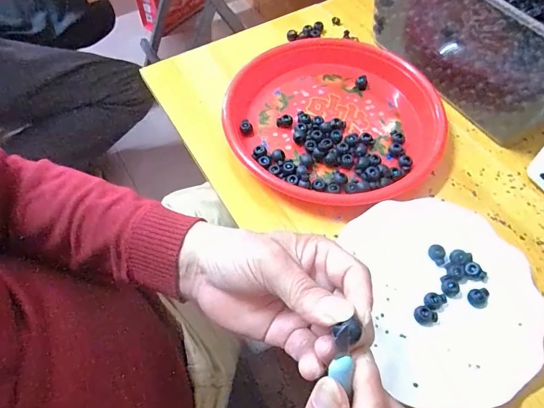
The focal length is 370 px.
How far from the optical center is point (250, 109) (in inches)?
18.51

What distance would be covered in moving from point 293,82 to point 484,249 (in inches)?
12.19

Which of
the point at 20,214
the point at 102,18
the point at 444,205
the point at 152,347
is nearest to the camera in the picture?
the point at 20,214

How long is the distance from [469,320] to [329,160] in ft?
0.69

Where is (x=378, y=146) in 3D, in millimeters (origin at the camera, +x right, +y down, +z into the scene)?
(126, -68, 438)

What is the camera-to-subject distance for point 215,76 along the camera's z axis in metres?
0.52

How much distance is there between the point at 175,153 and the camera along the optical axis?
1.06 m

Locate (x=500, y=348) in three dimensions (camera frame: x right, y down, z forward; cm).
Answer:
(19.3, 12.2, 31.4)

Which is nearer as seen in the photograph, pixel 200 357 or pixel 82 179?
pixel 82 179

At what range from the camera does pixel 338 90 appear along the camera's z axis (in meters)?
0.49

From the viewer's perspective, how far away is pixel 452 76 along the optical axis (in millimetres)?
456

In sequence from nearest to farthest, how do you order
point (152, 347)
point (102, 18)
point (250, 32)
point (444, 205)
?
point (152, 347) → point (444, 205) → point (250, 32) → point (102, 18)

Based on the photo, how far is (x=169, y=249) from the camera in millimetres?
298

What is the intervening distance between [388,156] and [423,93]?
97 millimetres

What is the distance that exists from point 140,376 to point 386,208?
27.4 cm

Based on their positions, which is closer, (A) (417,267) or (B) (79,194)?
(B) (79,194)

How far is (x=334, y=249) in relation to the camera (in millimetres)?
249

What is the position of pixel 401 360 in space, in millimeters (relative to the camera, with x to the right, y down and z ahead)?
(110, 132, 314)

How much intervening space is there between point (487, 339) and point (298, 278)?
0.690ft

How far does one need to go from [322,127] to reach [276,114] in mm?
66

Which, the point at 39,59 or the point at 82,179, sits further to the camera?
the point at 39,59

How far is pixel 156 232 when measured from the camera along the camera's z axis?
0.29 meters

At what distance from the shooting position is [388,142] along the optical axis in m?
0.44
